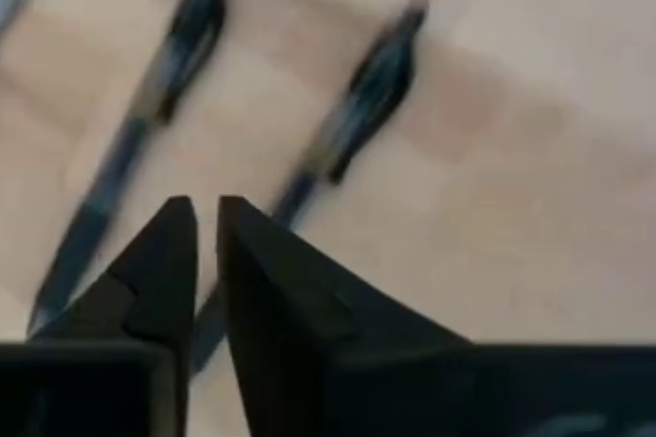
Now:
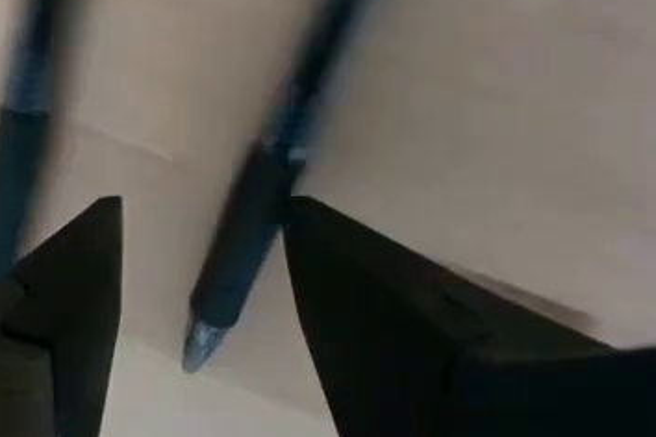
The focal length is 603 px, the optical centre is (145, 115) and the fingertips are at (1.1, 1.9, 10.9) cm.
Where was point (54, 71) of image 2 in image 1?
[123, 189]
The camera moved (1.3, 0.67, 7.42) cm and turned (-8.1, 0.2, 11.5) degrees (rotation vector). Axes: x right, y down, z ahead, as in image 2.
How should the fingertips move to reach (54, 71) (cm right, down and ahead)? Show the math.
Match in image 1: (123, 189)
Lens distortion: small
Without the rotation = (123, 189) rotated by (8.1, -0.2, -11.5) degrees = (128, 107)
Shift in x = 128 - 54 = 74 px
Pixels from centre = 128 - 145 = -17 px
Depth = (focal length * move right - pixels from centre * move ahead) / shift = (603 * 1.3 - (-17) * 7.42) / 74 = (783.9 - (-126.14)) / 74 = 910.04 / 74 = 12.3 cm
Right of the camera = (x - centre x) * depth / focal length = (54 - 145) * 12.3 / 603 = -1.9 cm
Down from the camera = (y - centre y) * depth / focal length = (71 - 115) * 12.3 / 603 = -0.9 cm
From the fingertips = (right, down, depth) - fingertips = (-1.9, -0.9, 12.3) - (1.1, 1.9, 10.9) = (-3.0, -2.8, 1.4) cm
Between the fingers? no
